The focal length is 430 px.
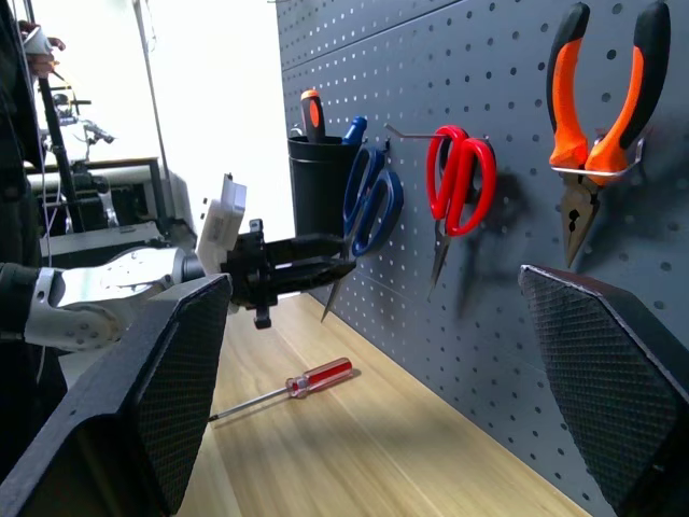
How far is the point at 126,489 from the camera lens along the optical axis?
0.202 ft

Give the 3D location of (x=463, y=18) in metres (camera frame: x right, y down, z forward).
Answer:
(0.101, -0.191, 0.338)

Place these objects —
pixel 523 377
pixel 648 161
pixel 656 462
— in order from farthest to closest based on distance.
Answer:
pixel 523 377
pixel 648 161
pixel 656 462

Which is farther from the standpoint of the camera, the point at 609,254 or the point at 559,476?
the point at 559,476

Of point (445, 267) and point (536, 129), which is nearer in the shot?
point (536, 129)

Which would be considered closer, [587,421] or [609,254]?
[587,421]

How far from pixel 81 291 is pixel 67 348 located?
0.050m

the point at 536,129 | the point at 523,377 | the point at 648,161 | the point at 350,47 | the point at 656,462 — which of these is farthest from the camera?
the point at 350,47

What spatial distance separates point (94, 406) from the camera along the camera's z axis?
0.057 m

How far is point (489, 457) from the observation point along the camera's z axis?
1.281 feet

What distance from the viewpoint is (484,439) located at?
412mm

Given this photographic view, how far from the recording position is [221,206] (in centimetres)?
30.4

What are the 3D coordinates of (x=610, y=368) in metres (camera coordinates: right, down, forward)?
(0.046, 0.019, 0.071)

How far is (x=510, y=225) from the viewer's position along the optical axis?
0.331m

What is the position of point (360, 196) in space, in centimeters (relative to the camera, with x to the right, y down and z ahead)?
(2.4, -6.7, 47.5)

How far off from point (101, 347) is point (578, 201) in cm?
36.8

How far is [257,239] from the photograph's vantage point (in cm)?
35.2

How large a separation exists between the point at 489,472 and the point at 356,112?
16.12 inches

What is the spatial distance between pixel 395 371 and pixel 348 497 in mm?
200

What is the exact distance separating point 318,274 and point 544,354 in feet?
0.940

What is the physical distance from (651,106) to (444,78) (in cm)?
19.3

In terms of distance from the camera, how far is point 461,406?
447 millimetres

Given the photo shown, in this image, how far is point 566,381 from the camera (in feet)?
0.278
